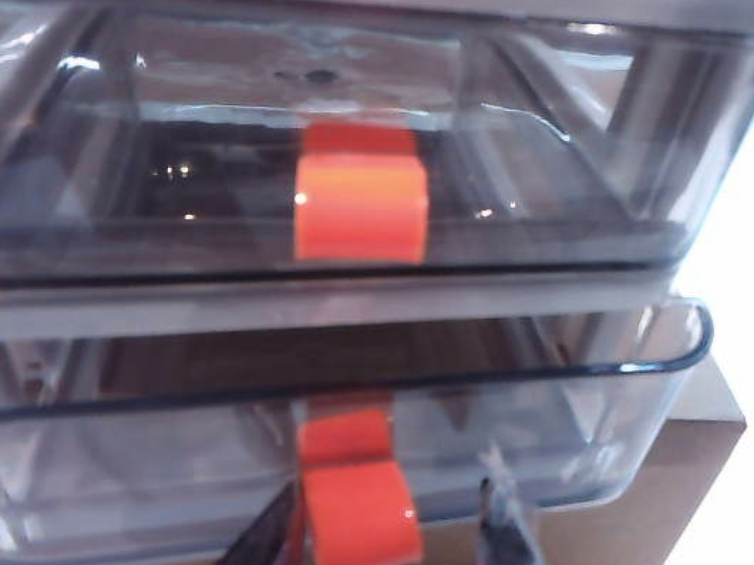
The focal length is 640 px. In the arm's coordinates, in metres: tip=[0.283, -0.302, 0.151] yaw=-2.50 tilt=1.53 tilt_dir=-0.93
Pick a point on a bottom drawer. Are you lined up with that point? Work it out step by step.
Bottom drawer: at (151, 457)
Spot straight below the gripper: (389, 524)
Error right in the picture ≈ -0.044 m
Error up in the picture ≈ 0.022 m
Picture right, in the arm's axes = (cos(yaw), sin(yaw)) = (cos(-2.50), sin(-2.50)) = (-0.801, -0.598)
Picture up, in the arm's axes = (-sin(yaw), cos(yaw)) = (0.598, -0.801)
Move = error right × picture right + error up × picture up = -0.044 × (-0.801, -0.598) + 0.022 × (0.598, -0.801) = (0.048, 0.009) m
Goal = tip + move = (0.283, -0.302) + (0.048, 0.009) = (0.331, -0.293) m
Distance to move = √(0.048² + 0.009²) = 0.049 m
Lined up (within 0.02 m)? 0.049 ≥ 0.02, so no
